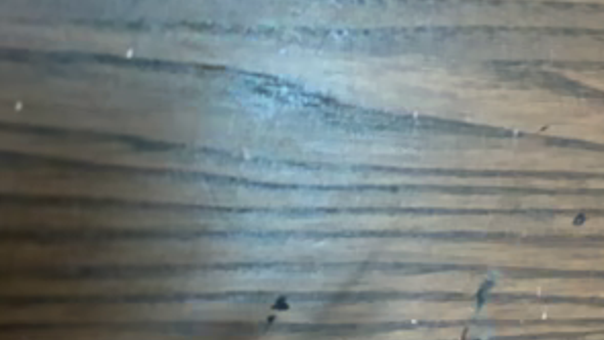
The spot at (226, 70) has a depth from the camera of 12.6 centimetres.
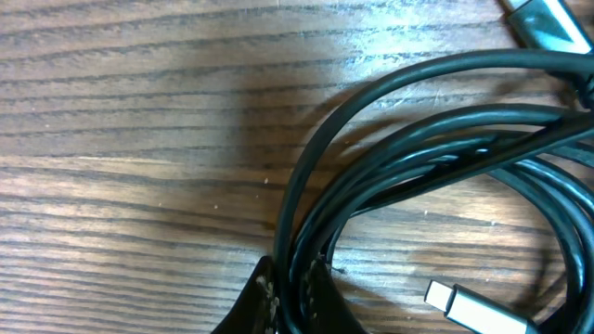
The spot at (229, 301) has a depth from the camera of 11.1 centimetres.
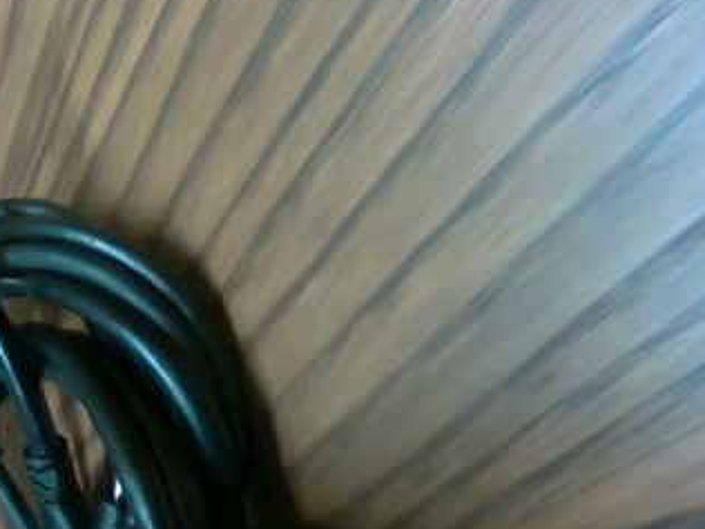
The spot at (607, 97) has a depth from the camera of 7.3 centimetres.
